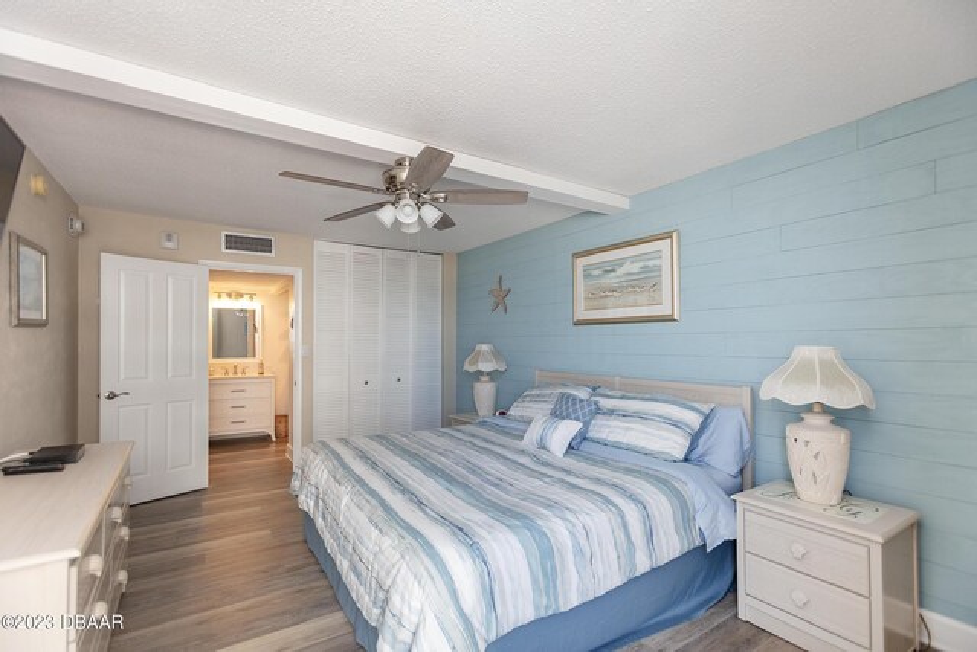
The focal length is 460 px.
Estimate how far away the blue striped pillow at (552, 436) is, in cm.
293.6
